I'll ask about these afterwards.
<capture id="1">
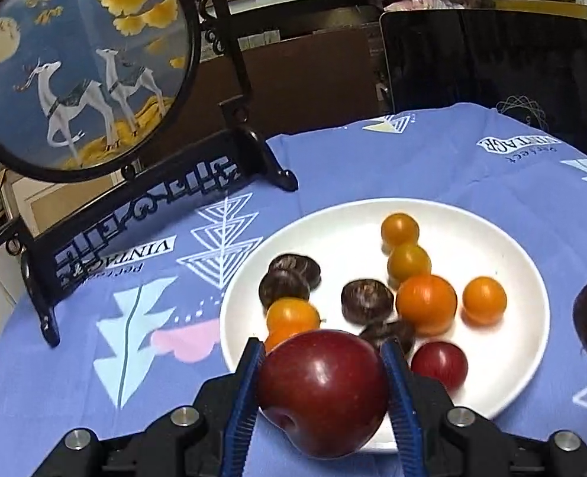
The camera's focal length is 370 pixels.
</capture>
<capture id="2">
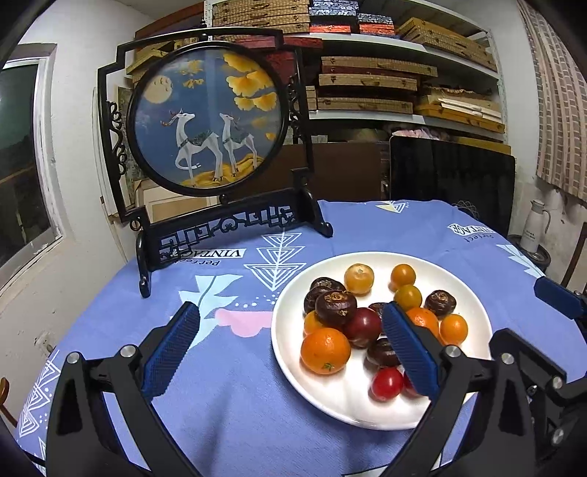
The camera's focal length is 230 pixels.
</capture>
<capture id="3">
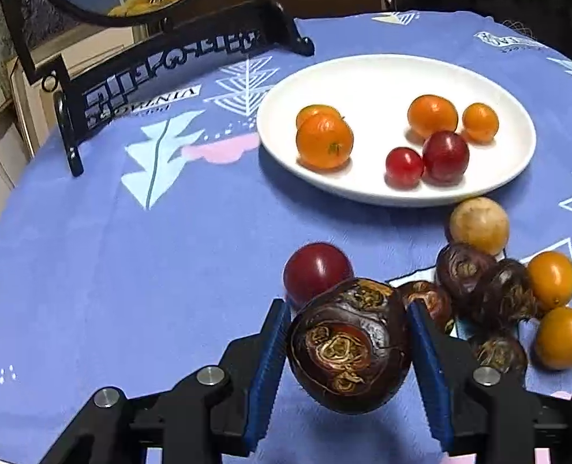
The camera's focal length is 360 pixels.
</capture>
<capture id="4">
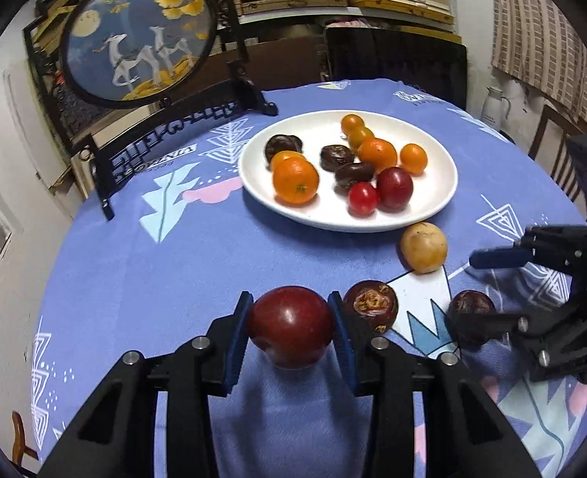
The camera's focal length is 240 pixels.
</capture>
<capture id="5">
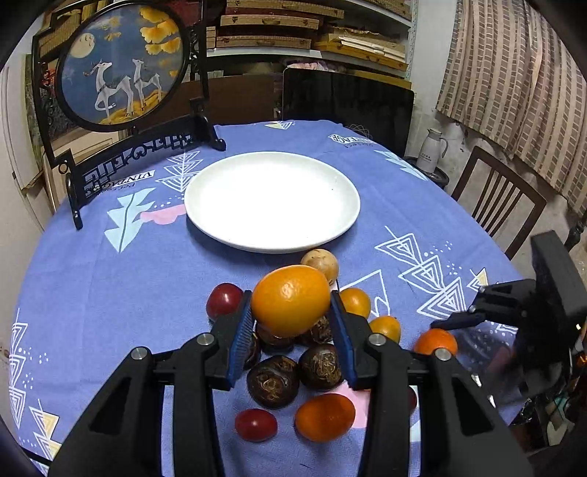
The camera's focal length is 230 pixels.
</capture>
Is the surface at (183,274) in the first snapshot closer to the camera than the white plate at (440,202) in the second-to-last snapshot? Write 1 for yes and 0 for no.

0

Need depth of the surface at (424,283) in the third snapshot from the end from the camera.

18.7 cm.

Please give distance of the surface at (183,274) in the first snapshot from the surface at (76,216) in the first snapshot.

16.5 cm.

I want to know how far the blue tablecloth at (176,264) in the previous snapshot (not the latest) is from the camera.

21.8 cm.

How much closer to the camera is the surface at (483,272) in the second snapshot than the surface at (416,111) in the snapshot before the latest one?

10.3 cm.

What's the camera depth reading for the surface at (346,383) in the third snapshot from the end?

10.0 cm.

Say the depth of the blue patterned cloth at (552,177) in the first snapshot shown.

37.7 cm.

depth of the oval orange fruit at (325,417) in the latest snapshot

11.7 cm.

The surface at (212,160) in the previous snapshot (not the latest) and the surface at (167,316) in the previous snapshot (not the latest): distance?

25.3 cm.

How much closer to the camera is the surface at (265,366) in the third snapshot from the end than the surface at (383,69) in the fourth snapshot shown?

151.5 cm.

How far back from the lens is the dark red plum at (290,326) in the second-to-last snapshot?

9.1 cm.

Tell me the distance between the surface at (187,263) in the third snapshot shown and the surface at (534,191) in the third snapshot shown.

28.5 cm.

